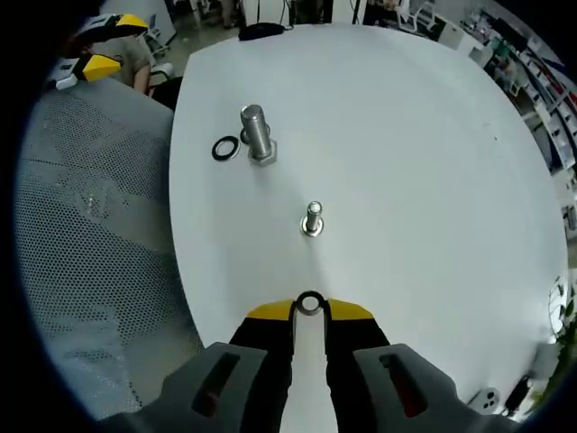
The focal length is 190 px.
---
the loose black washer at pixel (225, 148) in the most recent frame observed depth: 20.5 centimeters
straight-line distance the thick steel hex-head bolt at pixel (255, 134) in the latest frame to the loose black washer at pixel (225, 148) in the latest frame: 7.2 centimeters
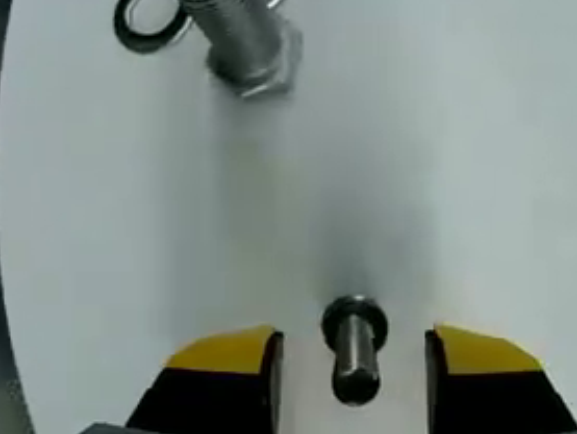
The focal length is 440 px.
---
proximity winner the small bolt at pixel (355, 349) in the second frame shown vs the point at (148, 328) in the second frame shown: the small bolt at pixel (355, 349) in the second frame shown
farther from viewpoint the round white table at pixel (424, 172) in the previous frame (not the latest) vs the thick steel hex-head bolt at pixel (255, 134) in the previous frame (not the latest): the round white table
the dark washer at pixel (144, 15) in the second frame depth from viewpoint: 15.5 centimeters
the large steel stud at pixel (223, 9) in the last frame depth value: 9.1 centimeters
